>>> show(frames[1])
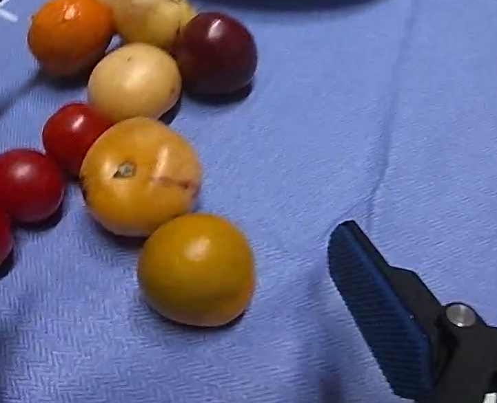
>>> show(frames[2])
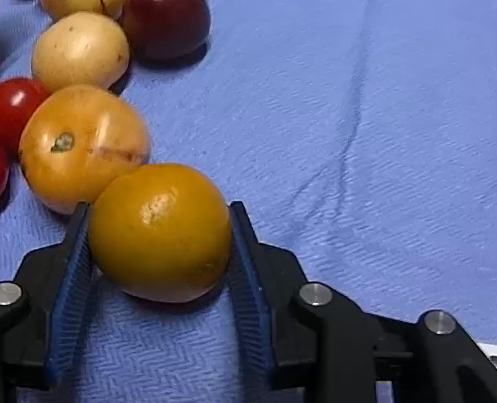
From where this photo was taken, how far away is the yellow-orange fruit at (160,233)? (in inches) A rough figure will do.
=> 4 inches
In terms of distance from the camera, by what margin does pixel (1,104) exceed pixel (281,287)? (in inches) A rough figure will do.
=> 2 inches
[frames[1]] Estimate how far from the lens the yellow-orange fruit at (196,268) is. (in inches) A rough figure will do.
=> 5 inches
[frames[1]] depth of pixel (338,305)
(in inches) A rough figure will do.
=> 6 inches
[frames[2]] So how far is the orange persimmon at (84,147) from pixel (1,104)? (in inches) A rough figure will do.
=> 2 inches
